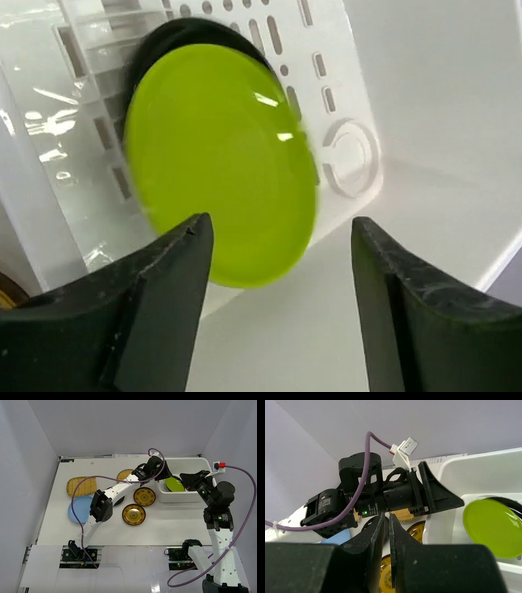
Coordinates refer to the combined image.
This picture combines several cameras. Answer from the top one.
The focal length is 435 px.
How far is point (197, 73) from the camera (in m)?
0.26
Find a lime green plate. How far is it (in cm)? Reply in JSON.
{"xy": [221, 161], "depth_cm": 27.2}
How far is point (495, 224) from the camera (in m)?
0.33
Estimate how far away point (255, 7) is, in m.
0.33
